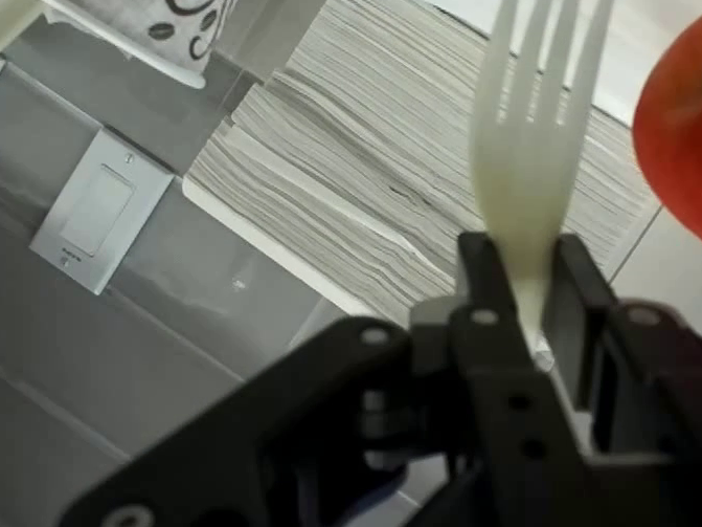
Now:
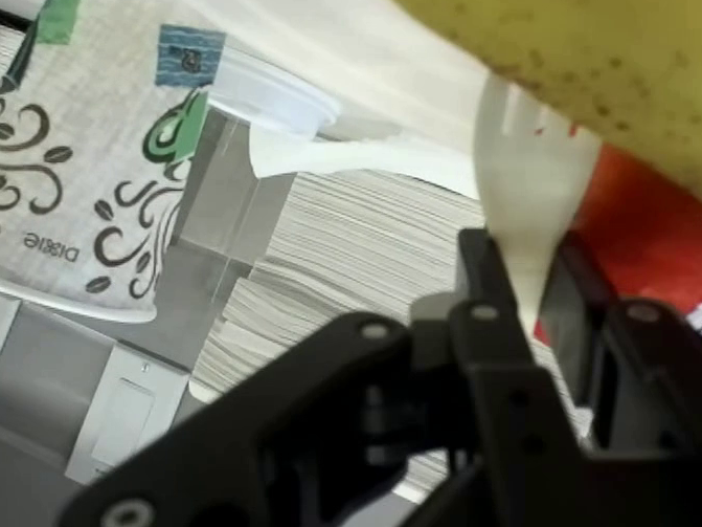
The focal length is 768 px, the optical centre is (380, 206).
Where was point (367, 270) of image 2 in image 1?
[389, 105]
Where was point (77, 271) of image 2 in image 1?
[143, 10]
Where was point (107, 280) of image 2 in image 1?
[171, 28]
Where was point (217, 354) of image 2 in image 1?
[217, 156]
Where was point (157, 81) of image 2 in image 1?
out of view
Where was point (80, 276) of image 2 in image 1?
[144, 15]
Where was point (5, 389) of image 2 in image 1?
out of view
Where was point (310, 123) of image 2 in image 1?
out of view
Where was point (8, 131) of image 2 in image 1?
out of view
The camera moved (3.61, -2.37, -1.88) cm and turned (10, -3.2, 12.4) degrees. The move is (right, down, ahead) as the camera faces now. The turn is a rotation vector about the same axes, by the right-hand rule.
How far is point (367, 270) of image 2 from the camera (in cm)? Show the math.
Same point in image 1: (389, 105)
Lens distortion: small
Without the rotation = (389, 105) rotated by (-10, 3.2, -12.4) degrees = (424, 234)
Shift in x = 424 - 367 = 57 px
Pixels from centre = 424 - 380 = 44 px
Depth = (focal length · move right - pixels from centre · move ahead) / shift = (768 · 3.61 - 44 · (-1.88)) / 57 = (2772.48 - (-82.72)) / 57 = 2855.2 / 57 = 50.1 cm
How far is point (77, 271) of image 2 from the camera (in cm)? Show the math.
Same point in image 1: (143, 10)
Lens distortion: small
Without the rotation = (143, 10) rotated by (-10, 3.2, -12.4) degrees = (173, 197)
Shift in x = 173 - 77 = 96 px
Pixels from centre = 173 - 380 = -207 px
Depth = (focal length · move right - pixels from centre · move ahead) / shift = (768 · 3.61 - (-207) · (-1.88)) / 96 = (2772.48 - 389.16) / 96 = 2383.32 / 96 = 24.8 cm
